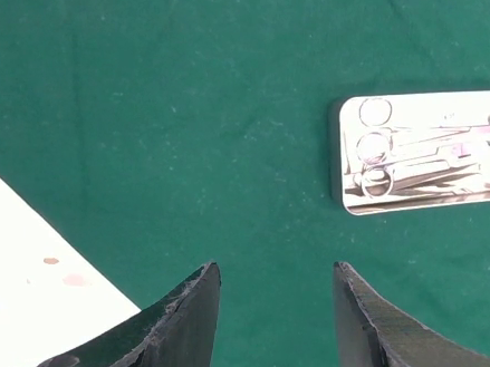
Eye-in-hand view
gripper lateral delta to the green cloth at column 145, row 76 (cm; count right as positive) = -9.8
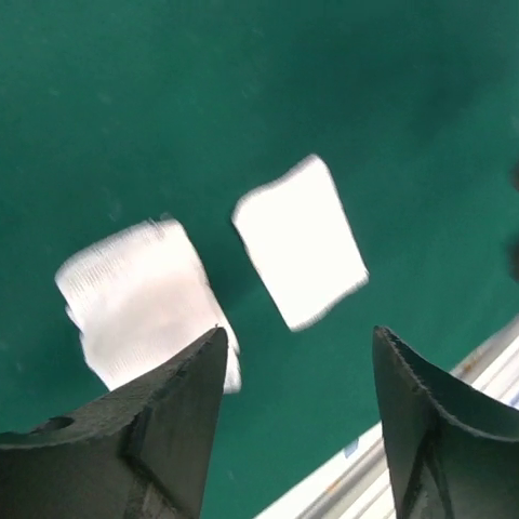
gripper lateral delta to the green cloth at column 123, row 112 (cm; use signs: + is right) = -5.8
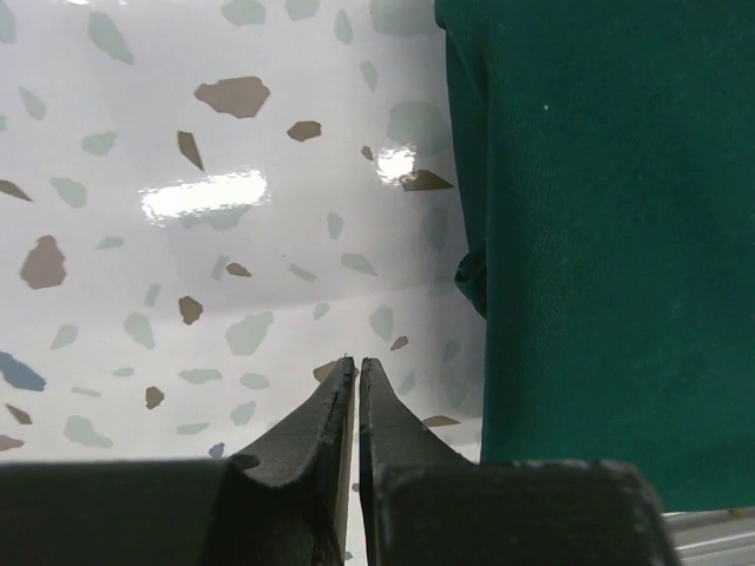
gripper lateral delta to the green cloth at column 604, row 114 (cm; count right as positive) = 6.0
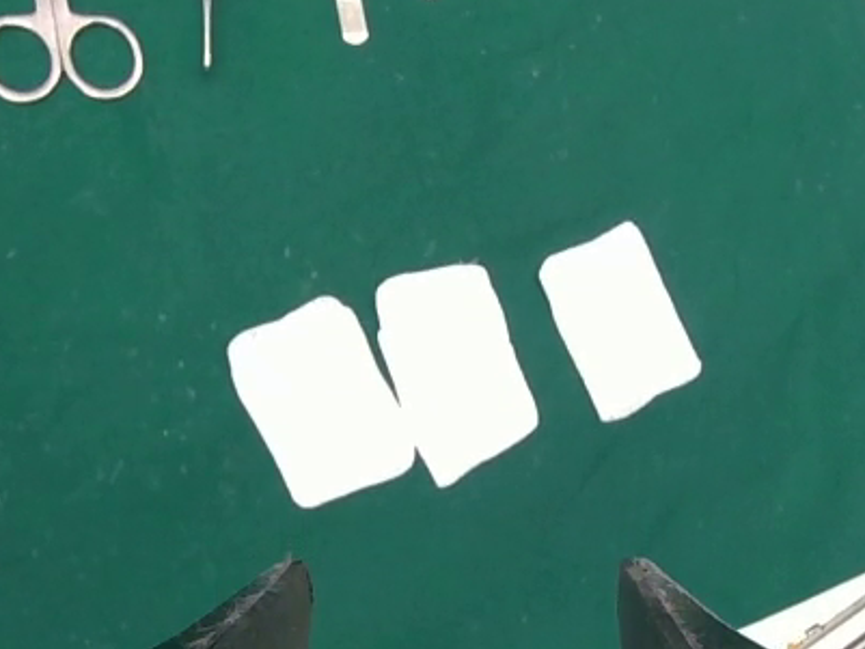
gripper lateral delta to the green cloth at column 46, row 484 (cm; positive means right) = -14.9
